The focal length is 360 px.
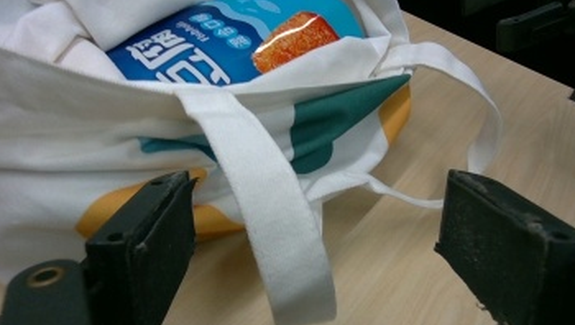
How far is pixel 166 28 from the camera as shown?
263 millimetres

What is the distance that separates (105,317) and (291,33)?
0.233 m

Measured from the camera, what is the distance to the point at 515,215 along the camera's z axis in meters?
0.072

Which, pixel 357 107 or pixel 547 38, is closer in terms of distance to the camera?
pixel 357 107

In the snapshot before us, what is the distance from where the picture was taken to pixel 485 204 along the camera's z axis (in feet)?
0.265

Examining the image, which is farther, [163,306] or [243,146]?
[243,146]

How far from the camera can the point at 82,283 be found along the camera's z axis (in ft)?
0.203

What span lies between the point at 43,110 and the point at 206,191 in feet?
0.254

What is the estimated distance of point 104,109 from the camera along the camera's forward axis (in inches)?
6.13

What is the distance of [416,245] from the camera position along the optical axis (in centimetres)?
25.5

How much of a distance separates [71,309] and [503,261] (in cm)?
8.2

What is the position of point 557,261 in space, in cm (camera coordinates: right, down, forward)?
(4.9, 1.8, 6.3)

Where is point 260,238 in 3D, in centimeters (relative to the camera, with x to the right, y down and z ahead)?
(-0.9, 2.5, 11.5)

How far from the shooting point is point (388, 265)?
9.44 inches

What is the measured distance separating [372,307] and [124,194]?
6.16 inches

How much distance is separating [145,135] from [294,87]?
0.081 m

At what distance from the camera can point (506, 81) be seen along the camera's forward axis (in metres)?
0.452

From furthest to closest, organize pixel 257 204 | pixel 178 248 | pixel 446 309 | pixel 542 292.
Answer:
pixel 446 309
pixel 257 204
pixel 178 248
pixel 542 292

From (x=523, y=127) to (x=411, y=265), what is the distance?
0.248 m

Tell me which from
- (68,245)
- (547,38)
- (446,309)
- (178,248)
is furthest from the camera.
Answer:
(547,38)

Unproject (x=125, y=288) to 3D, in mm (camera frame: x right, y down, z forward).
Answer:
(-31, 24, 67)

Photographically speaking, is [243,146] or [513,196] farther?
[243,146]

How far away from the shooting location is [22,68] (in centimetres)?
13.6
